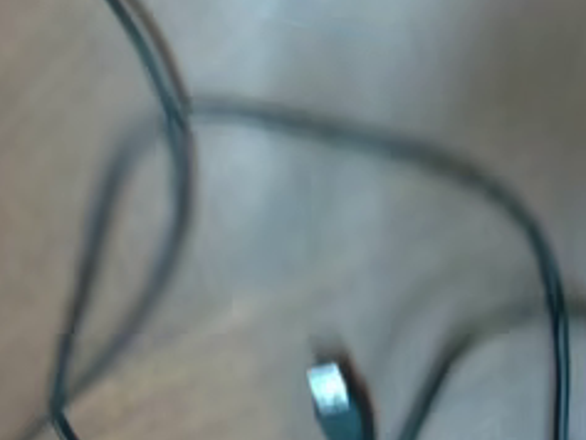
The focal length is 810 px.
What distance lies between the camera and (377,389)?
301mm

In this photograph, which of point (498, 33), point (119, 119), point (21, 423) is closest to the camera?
point (498, 33)

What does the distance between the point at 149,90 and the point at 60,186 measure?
0.052 m

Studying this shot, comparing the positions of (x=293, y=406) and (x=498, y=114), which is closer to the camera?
(x=498, y=114)

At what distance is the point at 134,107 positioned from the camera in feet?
0.941

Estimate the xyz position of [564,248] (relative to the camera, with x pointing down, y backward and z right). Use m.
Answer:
(0.009, -0.277, 0.090)

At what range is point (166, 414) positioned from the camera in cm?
31.8

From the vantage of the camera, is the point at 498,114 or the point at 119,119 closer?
the point at 498,114

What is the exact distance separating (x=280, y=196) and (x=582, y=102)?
0.342ft

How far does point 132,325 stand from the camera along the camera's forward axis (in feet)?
1.018

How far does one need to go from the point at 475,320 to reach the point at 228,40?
0.425 feet

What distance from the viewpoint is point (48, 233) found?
30.6cm

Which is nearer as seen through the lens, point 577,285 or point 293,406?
point 577,285

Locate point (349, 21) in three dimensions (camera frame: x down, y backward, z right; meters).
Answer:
(-0.067, -0.267, 0.019)

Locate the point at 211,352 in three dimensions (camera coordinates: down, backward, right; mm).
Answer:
(49, -308, -31)

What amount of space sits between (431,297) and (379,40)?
0.299 feet

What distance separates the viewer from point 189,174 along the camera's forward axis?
0.290 metres

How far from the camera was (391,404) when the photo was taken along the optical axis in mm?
302

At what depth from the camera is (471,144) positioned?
27.2cm

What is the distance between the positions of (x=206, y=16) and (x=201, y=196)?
0.213 feet

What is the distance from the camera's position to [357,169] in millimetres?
281

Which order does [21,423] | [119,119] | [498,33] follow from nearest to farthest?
[498,33] → [119,119] → [21,423]

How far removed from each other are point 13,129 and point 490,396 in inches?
7.85
